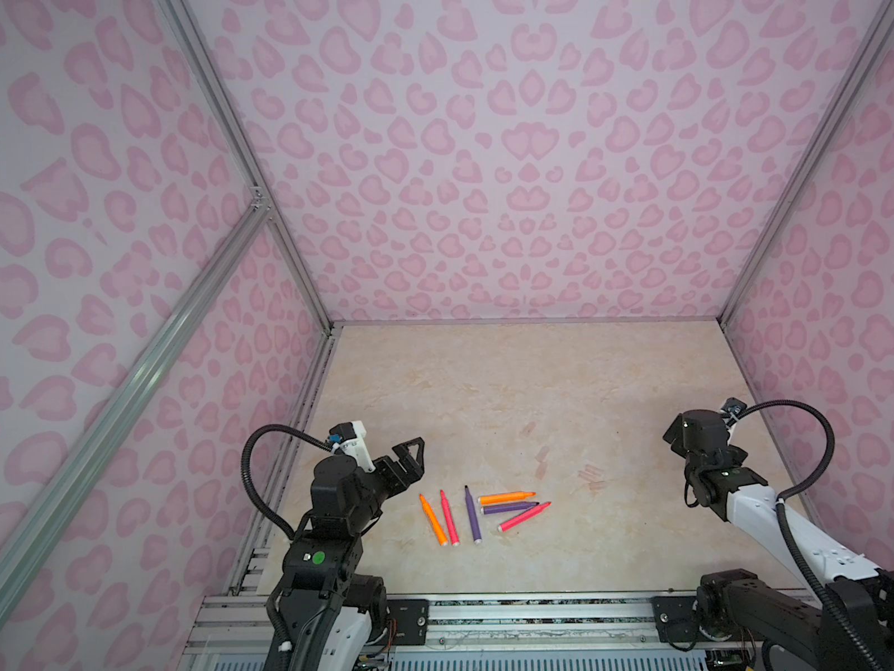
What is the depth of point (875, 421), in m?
0.786
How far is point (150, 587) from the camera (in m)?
0.669
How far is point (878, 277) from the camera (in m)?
0.774
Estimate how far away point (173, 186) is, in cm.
71.6
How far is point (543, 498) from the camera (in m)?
0.897
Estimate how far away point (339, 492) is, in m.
0.555
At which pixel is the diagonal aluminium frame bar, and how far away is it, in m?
(101, 440), 0.548 m
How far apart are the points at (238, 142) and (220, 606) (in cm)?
89.9
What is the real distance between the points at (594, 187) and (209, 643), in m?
1.176
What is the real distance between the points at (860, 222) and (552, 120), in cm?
63.0
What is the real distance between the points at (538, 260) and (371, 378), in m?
0.544
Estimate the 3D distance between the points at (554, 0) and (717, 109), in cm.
37.9
